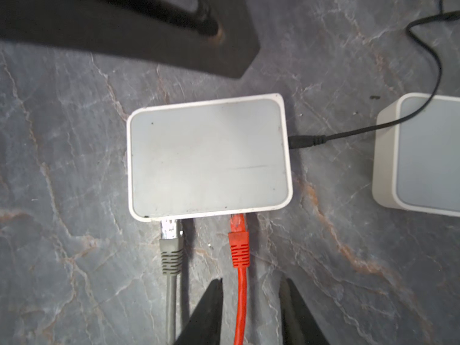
how far do my fingers have to go to hit the switch seen at column 209, row 153, each way
I need it in centimeters.
Estimate: 2.6 centimeters to the left, 3.9 centimeters up and 6.3 centimeters forward.
